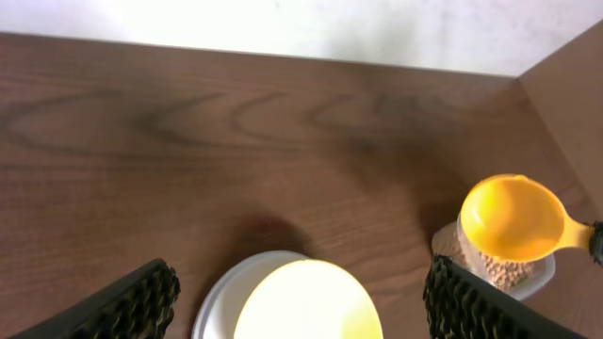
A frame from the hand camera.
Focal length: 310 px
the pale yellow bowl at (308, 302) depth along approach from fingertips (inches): 4.2
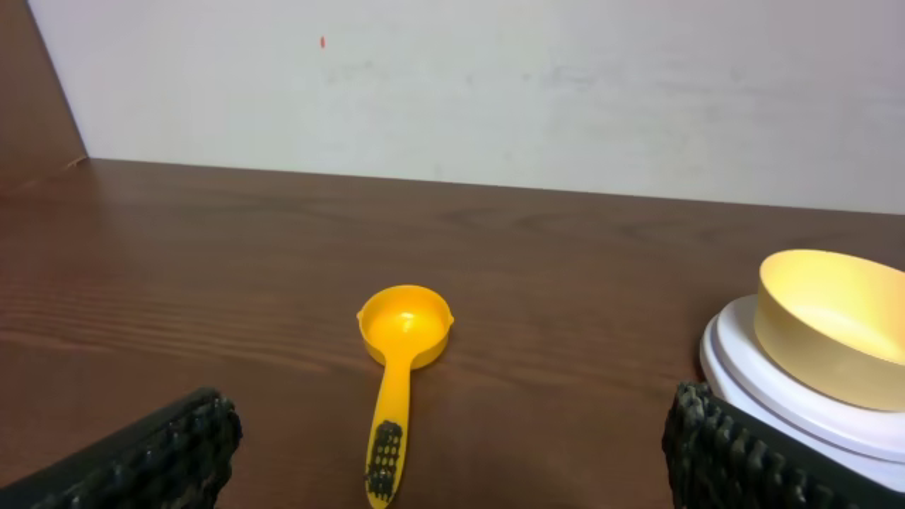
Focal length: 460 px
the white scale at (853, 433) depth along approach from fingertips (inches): 4.4
